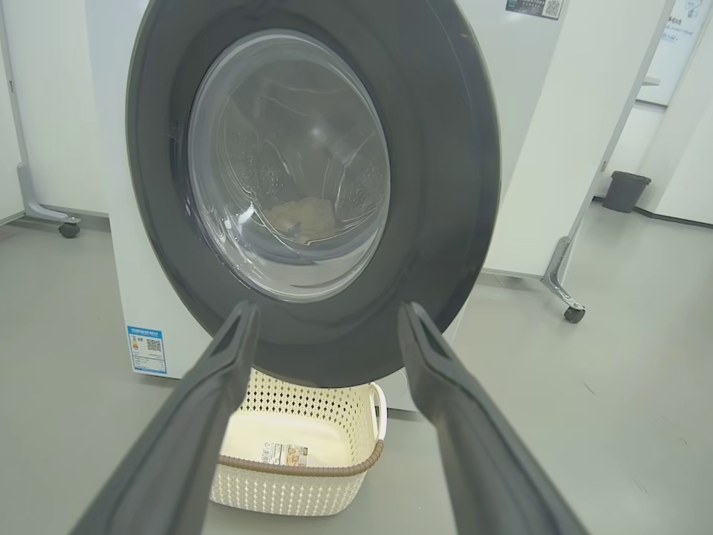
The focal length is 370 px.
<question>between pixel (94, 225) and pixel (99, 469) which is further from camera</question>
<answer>pixel (94, 225)</answer>
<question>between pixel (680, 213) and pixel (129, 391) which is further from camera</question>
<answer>pixel (680, 213)</answer>
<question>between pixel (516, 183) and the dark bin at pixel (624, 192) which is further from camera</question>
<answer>dark bin at pixel (624, 192)</answer>
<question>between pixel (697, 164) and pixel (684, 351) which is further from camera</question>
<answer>pixel (697, 164)</answer>
